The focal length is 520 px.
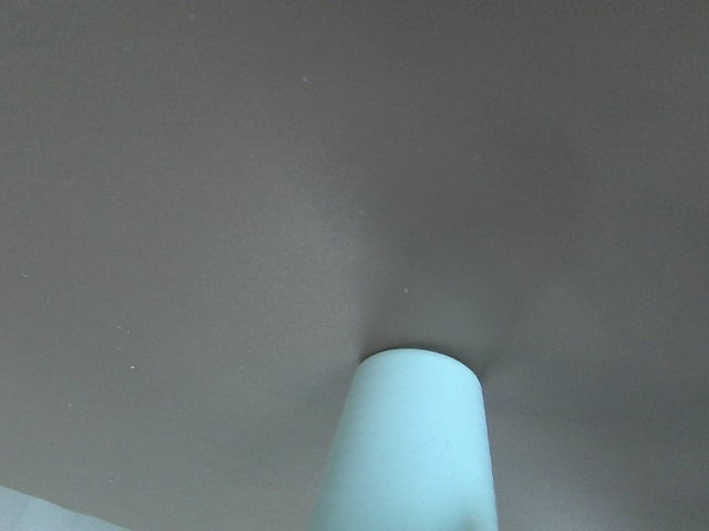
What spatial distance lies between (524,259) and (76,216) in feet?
0.541

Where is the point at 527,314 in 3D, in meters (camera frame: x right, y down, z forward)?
(0.066, 0.018, 0.196)

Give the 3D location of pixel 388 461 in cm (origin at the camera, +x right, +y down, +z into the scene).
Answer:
(1.2, 6.9, 18.3)

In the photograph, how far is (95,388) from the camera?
12.87 inches

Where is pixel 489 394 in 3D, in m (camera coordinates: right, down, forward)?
(0.065, 0.061, 0.248)

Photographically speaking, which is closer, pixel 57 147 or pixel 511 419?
pixel 57 147

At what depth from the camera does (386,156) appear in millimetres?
150

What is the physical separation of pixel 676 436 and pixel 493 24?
22.8cm

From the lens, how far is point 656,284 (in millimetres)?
171

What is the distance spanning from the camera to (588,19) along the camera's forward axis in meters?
0.113

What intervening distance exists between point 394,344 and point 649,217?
0.114 m

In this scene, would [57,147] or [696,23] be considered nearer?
[696,23]

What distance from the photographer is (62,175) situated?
180mm

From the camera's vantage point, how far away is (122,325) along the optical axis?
257 mm

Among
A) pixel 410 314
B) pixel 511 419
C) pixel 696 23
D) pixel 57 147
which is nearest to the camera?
pixel 696 23

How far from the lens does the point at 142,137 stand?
0.160m

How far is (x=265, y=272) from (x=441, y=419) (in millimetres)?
89

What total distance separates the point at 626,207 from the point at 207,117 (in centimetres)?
12.5

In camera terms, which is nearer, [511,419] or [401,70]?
[401,70]

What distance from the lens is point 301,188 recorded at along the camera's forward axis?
16.6 cm

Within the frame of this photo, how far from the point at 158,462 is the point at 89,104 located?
36.1 cm

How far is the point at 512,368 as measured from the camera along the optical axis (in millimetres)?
227

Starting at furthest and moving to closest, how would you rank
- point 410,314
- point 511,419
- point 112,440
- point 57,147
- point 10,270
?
point 112,440, point 511,419, point 10,270, point 410,314, point 57,147
